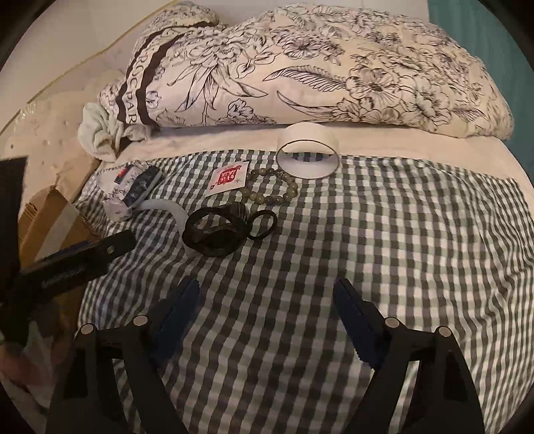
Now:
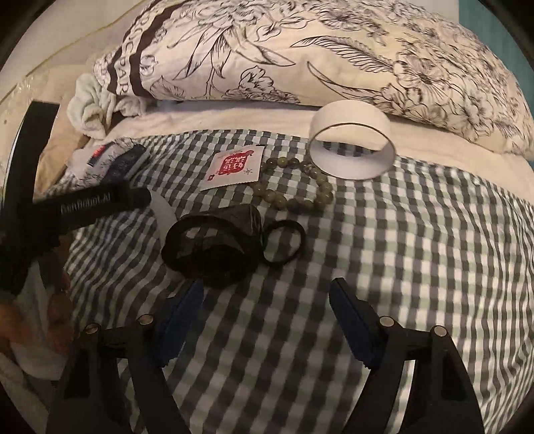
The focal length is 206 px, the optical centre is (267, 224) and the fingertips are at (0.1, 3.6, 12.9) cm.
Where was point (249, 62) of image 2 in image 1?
[233, 96]
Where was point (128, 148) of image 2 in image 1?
[145, 169]
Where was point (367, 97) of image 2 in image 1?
[327, 112]
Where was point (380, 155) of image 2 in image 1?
[331, 159]
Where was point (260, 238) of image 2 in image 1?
[247, 224]
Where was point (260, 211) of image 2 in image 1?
[247, 207]
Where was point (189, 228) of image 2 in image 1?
[201, 217]
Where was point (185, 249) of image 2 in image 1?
[198, 234]
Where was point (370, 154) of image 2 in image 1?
[327, 158]
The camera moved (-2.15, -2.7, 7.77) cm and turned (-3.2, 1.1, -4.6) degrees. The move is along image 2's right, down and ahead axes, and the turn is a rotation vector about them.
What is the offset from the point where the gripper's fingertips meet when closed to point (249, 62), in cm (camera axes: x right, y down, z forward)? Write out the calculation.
In image 1: (233, 96)
Lens distortion: too large to triangulate
Depth ≈ 20.3 cm
Right of the camera ≈ -2.3 cm
Down from the camera ≈ -20.7 cm
Offset = (right, down, depth) − fingertips = (-2.3, -20.7, 20.3) − (0.1, 3.6, 12.9) = (-2.4, -24.3, 7.4) cm
Between the fingers? no
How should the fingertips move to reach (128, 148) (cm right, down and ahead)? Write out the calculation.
In image 1: (145, 169)
Lens distortion: too large to triangulate
Depth ≈ 22.3 cm
Right of the camera ≈ -19.1 cm
Down from the camera ≈ -10.4 cm
Offset = (right, down, depth) − fingertips = (-19.1, -10.4, 22.3) − (0.1, 3.6, 12.9) = (-19.2, -14.0, 9.4) cm
Between the fingers? no
